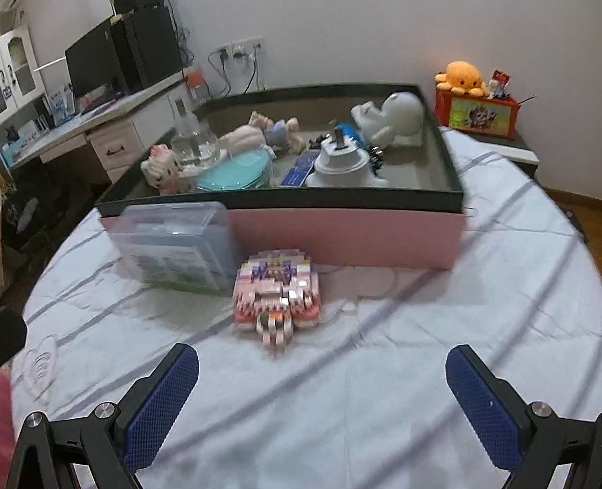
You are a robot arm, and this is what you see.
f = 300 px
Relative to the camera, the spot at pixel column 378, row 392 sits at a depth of 12.9 centimetres.
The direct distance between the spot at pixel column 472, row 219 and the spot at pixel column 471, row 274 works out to 5.6 centimetres.
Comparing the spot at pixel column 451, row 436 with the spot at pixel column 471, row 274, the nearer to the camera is the spot at pixel column 451, row 436.
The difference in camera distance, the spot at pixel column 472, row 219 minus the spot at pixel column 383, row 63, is -84.7 centimetres.
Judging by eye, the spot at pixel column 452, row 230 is 15.3 centimetres from the camera.
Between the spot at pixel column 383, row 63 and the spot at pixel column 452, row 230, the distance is 119.8 centimetres.
